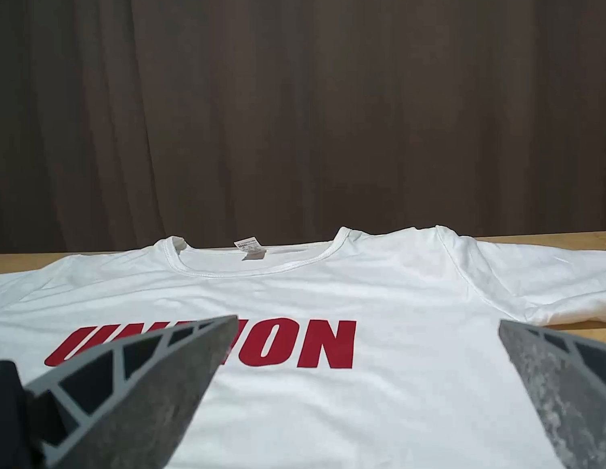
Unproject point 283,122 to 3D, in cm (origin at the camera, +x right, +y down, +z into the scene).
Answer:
(-5.7, -29.5, 104.3)

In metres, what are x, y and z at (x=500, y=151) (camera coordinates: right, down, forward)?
(0.499, -0.212, 0.929)

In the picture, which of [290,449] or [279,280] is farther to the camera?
[279,280]

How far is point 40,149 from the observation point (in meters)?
1.168

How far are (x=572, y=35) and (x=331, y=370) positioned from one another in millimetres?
992

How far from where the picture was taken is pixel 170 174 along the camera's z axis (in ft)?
3.701

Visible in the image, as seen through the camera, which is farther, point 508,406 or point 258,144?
point 258,144

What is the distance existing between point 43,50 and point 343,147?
0.904m

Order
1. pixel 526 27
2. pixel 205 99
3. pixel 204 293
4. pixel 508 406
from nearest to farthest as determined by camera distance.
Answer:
pixel 508 406 < pixel 204 293 < pixel 526 27 < pixel 205 99

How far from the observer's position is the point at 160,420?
0.268ft

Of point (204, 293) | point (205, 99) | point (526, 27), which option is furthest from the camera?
point (205, 99)

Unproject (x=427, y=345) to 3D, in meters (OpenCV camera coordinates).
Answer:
(0.082, 0.076, 0.257)

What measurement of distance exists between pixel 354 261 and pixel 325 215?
2.338 ft

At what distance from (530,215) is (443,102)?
1.265ft

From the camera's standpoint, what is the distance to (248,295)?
365mm

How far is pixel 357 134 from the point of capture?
1.016 meters

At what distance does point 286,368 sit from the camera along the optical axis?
25.9cm

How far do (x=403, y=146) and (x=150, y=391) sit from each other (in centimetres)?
99.8

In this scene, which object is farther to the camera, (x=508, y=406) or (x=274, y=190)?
(x=274, y=190)

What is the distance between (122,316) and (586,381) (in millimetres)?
366

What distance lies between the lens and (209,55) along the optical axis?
3.328 ft

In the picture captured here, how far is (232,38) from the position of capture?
0.991 meters

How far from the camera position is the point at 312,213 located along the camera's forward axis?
111.6cm
